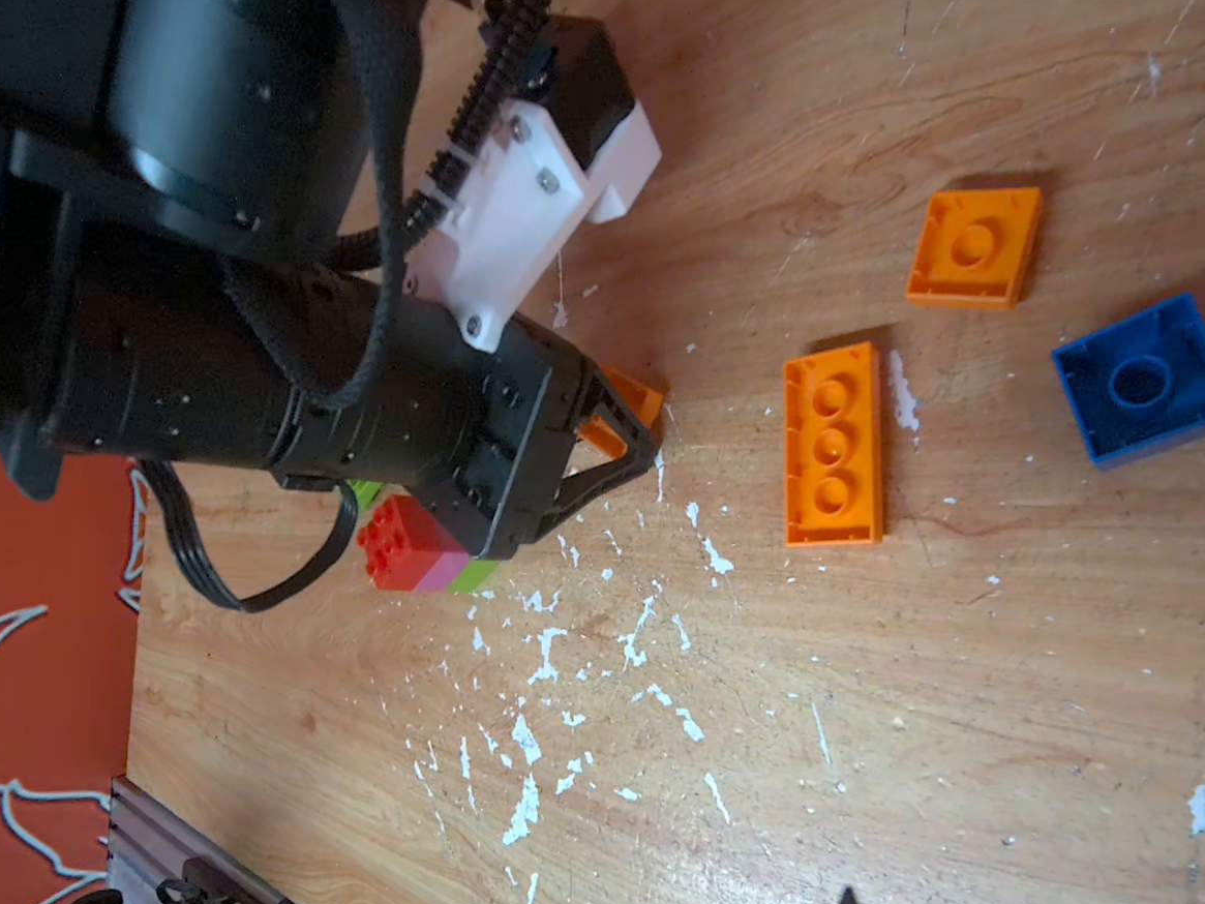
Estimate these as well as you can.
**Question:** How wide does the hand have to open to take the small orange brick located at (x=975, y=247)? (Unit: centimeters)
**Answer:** roughly 3.4 cm

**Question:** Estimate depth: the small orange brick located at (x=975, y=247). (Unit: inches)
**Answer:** roughly 8.7 in

